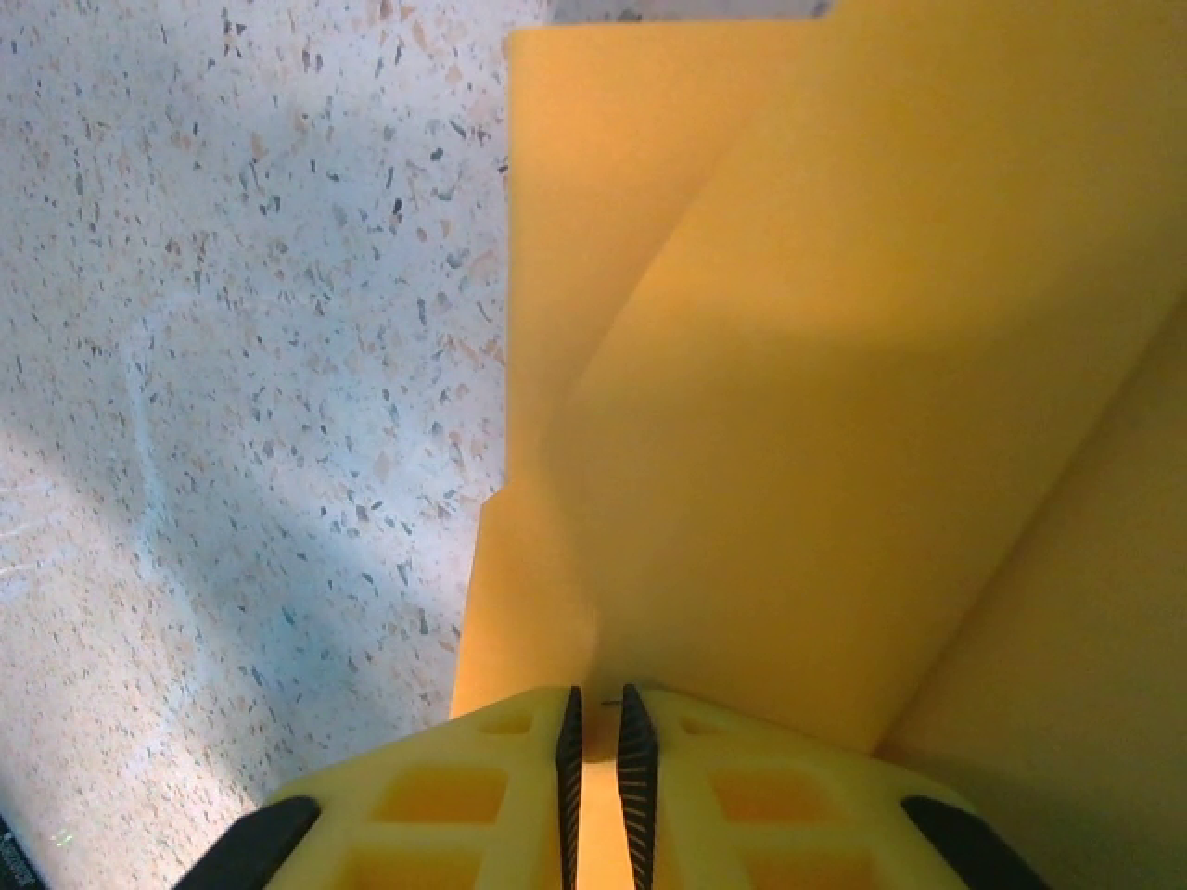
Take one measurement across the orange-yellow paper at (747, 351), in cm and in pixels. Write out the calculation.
Real size ≈ 6.2 cm
Edges: (511, 330), (1119, 384)
Size in the image = √((1119 - 511)² + (384 - 330)²) = 610 px
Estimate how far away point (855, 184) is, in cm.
6.2
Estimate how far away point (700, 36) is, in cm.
6.8
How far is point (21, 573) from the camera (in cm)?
27.3
